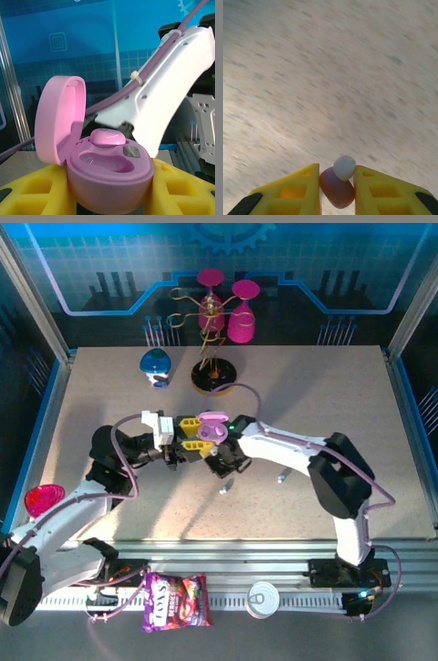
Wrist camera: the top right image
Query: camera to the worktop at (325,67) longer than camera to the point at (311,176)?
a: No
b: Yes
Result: b: Yes
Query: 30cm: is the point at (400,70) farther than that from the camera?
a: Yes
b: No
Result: b: No
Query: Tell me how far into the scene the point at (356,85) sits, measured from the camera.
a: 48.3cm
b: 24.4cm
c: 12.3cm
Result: c: 12.3cm
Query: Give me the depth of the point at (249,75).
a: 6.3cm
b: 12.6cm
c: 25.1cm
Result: b: 12.6cm
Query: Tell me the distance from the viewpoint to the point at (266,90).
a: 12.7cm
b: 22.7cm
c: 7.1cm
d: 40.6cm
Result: a: 12.7cm
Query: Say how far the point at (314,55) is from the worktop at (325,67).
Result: 1.1cm
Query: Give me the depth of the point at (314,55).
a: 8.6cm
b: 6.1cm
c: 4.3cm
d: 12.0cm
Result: d: 12.0cm
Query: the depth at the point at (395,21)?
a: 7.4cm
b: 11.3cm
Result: b: 11.3cm
